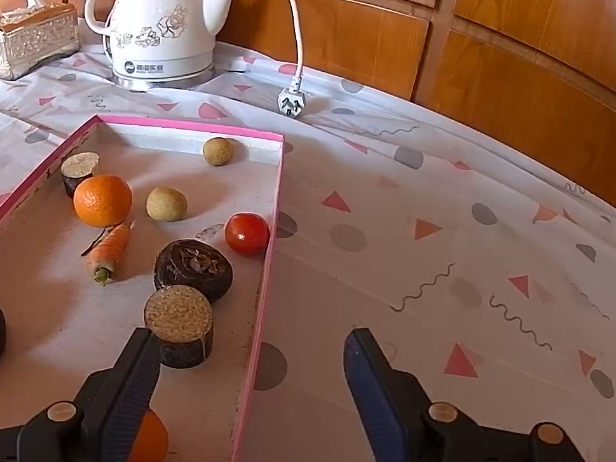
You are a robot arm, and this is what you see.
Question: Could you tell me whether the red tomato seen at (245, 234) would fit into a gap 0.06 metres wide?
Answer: Yes.

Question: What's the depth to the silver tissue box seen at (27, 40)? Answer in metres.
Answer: 0.524 metres.

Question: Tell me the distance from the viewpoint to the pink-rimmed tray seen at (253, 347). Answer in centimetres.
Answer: 17.5 centimetres.

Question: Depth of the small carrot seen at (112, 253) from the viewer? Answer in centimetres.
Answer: 22.5 centimetres.

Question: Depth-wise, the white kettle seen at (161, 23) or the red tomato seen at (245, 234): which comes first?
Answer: The red tomato.

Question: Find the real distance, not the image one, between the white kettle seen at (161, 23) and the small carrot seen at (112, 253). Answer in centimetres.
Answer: 34.5 centimetres.

